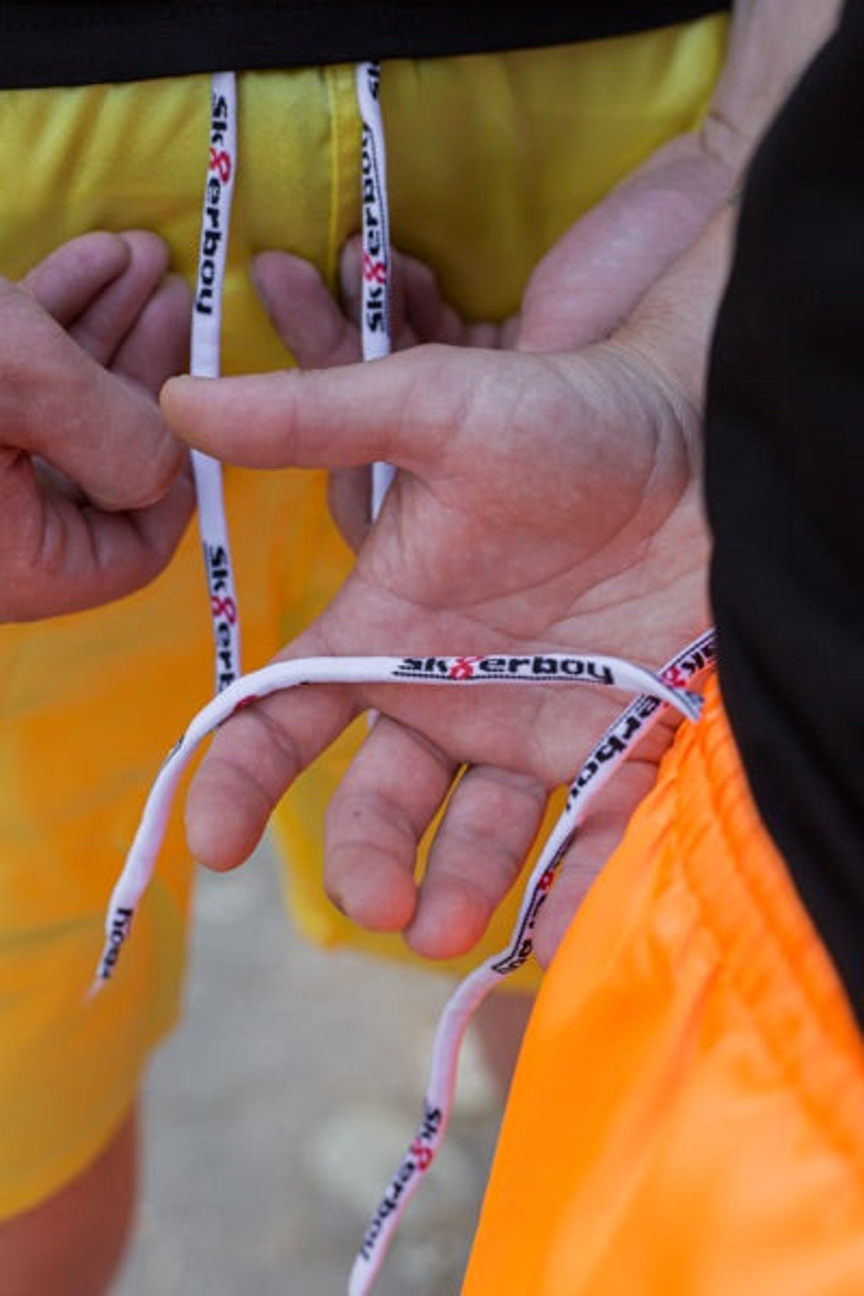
What's the z-distance of the white drawstring cord seen at x=212, y=370 from the camera?
[a] 0.59 meters
[b] 0.37 meters
Answer: a
